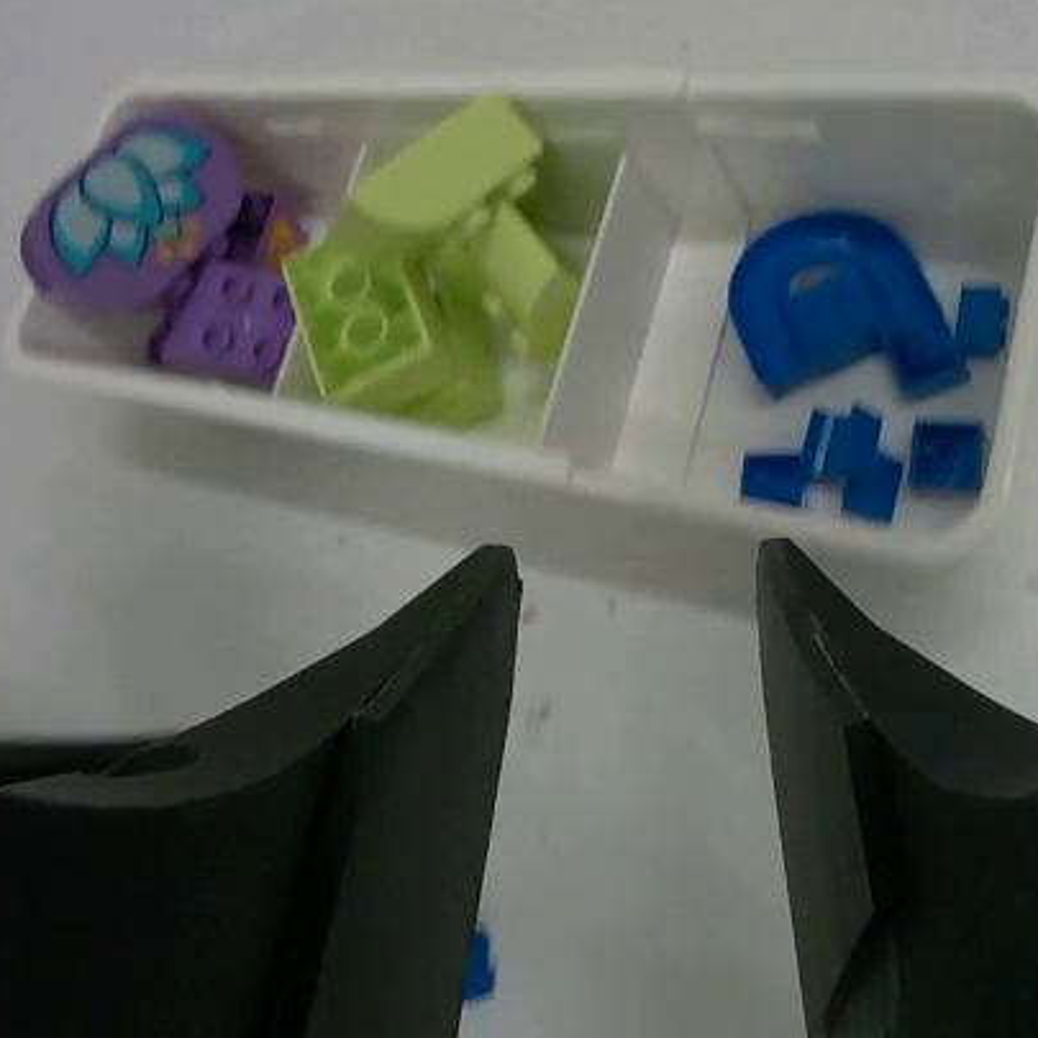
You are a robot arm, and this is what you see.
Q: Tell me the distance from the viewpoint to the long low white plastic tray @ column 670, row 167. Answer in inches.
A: 10.2 in.
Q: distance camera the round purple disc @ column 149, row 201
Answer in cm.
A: 28.6 cm.
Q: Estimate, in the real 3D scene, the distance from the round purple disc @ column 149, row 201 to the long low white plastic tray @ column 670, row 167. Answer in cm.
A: 15.1 cm.
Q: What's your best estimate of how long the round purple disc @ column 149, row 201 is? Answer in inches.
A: 2.5 in.
